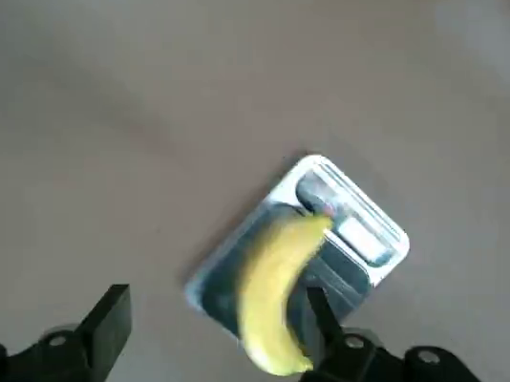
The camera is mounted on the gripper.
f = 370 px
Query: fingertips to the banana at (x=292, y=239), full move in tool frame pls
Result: right: 5.7 centimeters, down: 3.5 centimeters, forward: 20.1 centimeters
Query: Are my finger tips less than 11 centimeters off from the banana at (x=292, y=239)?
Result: no
